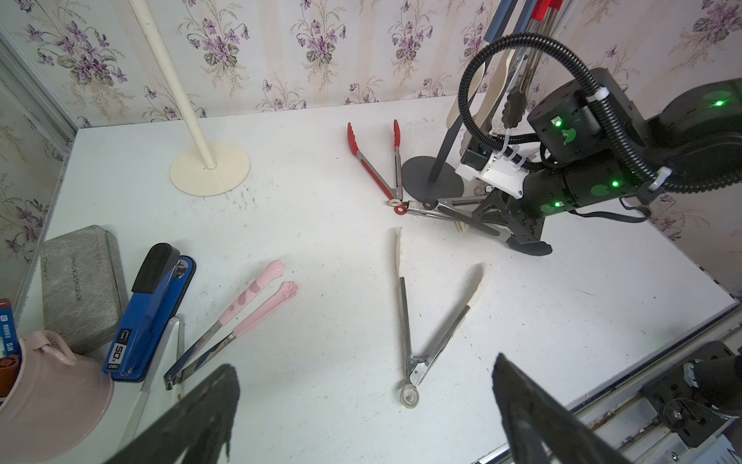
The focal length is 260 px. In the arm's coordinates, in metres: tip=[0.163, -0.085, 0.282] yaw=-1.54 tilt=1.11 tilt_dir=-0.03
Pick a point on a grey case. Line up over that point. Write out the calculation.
Grey case: at (83, 289)
Where the gripper would land: (338, 417)
Error right in the image ≈ -0.325 m
Error up in the image ≈ 0.120 m
Image right, in the arm's axes = (cos(yaw), sin(yaw)) = (cos(-1.54), sin(-1.54)) = (0.031, -1.000)
Image up, in the arm's axes = (-sin(yaw), cos(yaw)) = (1.000, 0.031)
Move = error right · image right + error up · image up = -0.325 · (0.031, -1.000) + 0.120 · (1.000, 0.031) = (0.110, 0.329) m
New position = tip + move = (0.163, -0.085) + (0.110, 0.329) = (0.273, 0.244) m
Distance to move = √(0.110² + 0.329²) = 0.347 m
Lined up to begin with (within 0.02 m)? 0.347 ≥ 0.02, so no
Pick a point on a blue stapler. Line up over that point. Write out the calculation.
Blue stapler: at (166, 271)
Where the gripper would land: (338, 417)
Error right in the image ≈ -0.235 m
Error up in the image ≈ 0.143 m
Image right, in the arm's axes = (cos(yaw), sin(yaw)) = (cos(-1.54), sin(-1.54)) = (0.031, -1.000)
Image up, in the arm's axes = (-sin(yaw), cos(yaw)) = (1.000, 0.031)
Move = error right · image right + error up · image up = -0.235 · (0.031, -1.000) + 0.143 · (1.000, 0.031) = (0.136, 0.239) m
New position = tip + move = (0.163, -0.085) + (0.136, 0.239) = (0.299, 0.154) m
Distance to move = √(0.136² + 0.239²) = 0.275 m
Lined up to begin with (within 0.02 m)? 0.275 ≥ 0.02, so no
